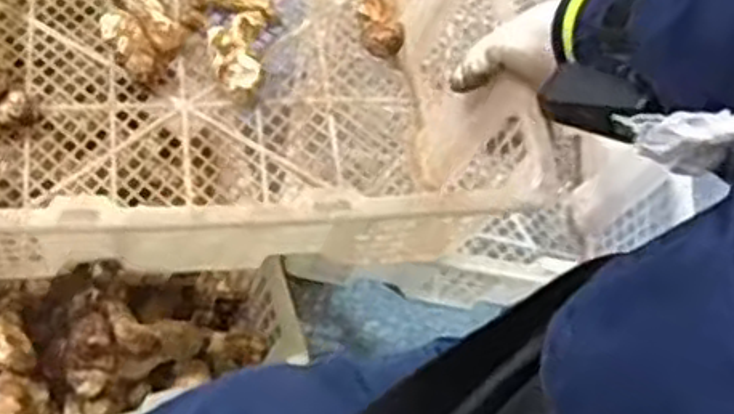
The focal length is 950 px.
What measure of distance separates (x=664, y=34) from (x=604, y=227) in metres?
0.497

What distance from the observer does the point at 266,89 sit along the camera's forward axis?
2.708ft

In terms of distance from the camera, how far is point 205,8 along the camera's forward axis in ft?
2.764

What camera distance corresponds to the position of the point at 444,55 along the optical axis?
31.85 inches

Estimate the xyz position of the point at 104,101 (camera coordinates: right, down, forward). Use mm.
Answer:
(-223, -89, 790)

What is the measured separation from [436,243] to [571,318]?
534 mm

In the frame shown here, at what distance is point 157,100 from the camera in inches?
31.60

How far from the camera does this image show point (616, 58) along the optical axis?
0.576 metres

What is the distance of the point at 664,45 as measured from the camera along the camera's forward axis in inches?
20.20

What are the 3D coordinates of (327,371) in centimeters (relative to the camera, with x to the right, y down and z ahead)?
(-2.1, 8.0, 48.5)

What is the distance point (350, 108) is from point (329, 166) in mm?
60

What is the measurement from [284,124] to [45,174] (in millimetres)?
207

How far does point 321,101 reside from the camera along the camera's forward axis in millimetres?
835

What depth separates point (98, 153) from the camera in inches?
30.44

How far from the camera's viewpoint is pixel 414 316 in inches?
37.66

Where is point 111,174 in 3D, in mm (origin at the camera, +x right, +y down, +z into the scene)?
(-211, -26, 769)

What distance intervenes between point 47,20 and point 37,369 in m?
0.305
